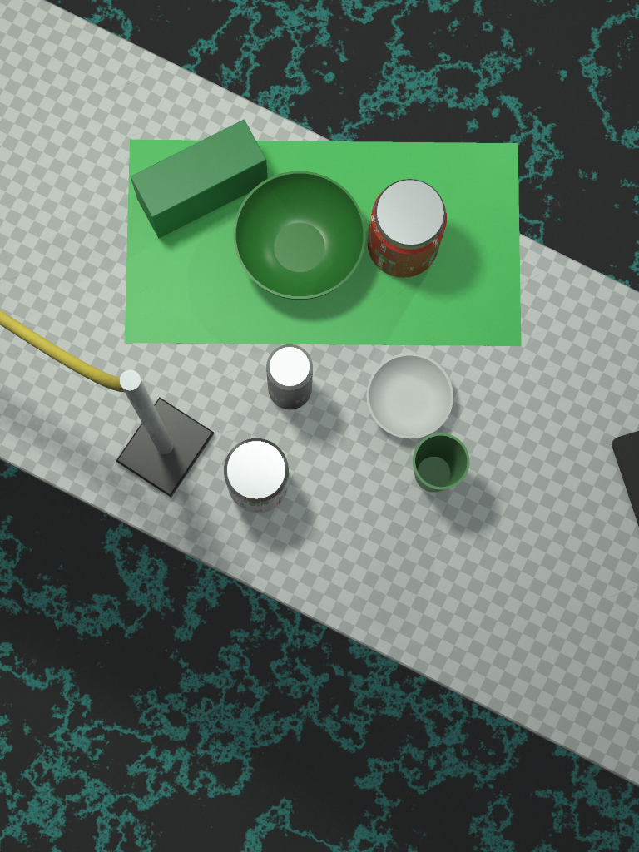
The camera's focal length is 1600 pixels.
Depth reading at the bowl at [299, 235]? Use m.
Answer:
1.97 m
Tell me how far into the scene the cup at [440, 462] sits, measured from the camera. Use m.
Answer:
1.92 m
How far is the jar at [406, 228] from where the picture was taken? Use m.
Answer:
1.84 m
Estimate how far the cup at [440, 462] lies from the block at [200, 178] in the physical scene. Use m.
Answer:
0.44 m
What depth would a depth sensor at the camera report for the block at [200, 178]? Use m.
Answer:
1.89 m
The surface at [559, 190] — depth? Use m.
Answer:
2.76 m
How far is the surface at [423, 442] from me, looking through this camera? Use m.
Answer:
1.83 m
Going by depth from the camera, is the surface at [387, 234] the nearer one relative to the surface at [154, 633]?
Answer:
Yep
